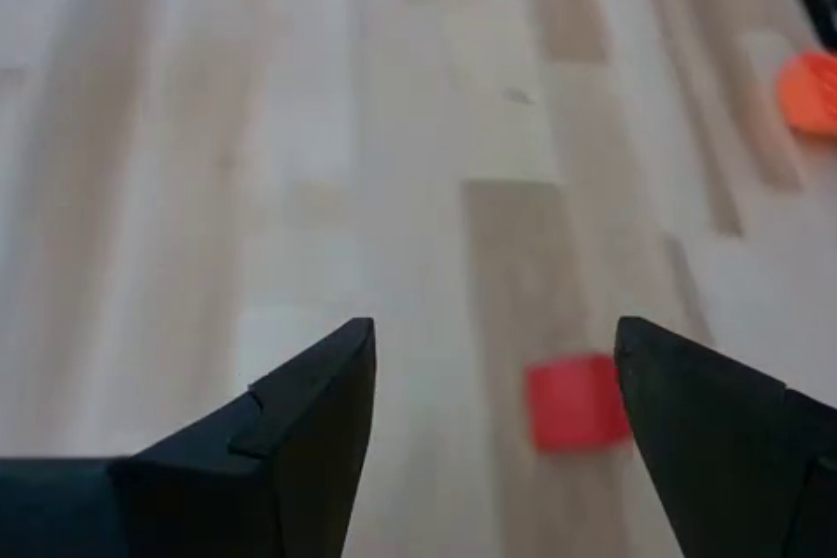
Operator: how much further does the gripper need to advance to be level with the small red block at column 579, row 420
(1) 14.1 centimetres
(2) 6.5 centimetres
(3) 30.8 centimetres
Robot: (2)
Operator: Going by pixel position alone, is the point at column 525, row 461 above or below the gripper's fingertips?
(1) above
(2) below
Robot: (2)
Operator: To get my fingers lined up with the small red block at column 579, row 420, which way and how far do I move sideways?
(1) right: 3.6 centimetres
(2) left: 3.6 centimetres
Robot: (1)
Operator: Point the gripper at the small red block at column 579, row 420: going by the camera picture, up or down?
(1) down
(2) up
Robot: (1)
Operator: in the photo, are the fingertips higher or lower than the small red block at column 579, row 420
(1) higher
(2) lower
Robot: (1)
